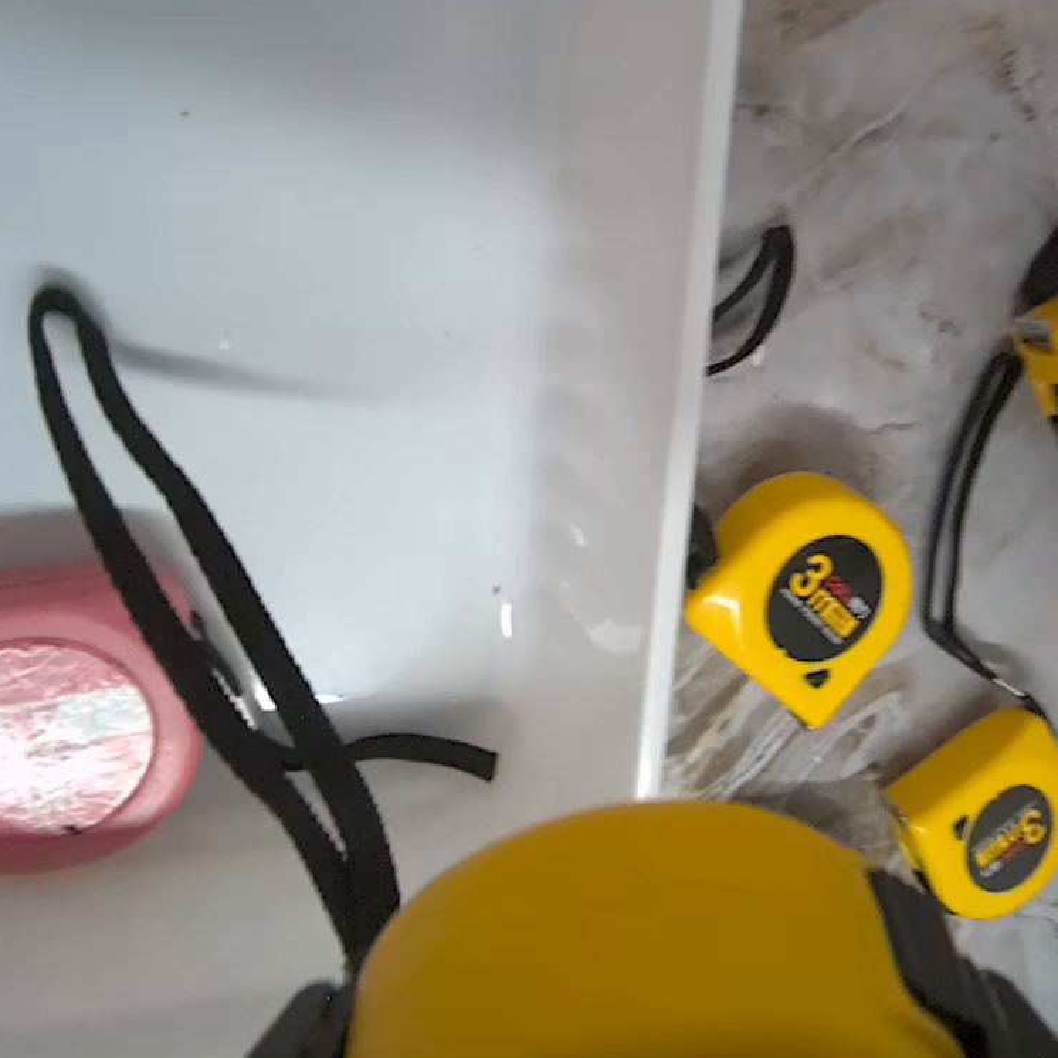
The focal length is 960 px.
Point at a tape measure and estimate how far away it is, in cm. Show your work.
Position in the image: (800, 568)
Edges: (723, 514), (884, 653)
Apparent size = √((884 - 723)² + (653 - 514)²) = 213 px
Real size ≈ 5.9 cm
Depth = focal length · real size / apparent size = 960 · 5.9 / 213 = 26.6 cm
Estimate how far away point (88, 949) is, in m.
0.198
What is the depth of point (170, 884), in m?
0.214
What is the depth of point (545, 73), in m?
0.212
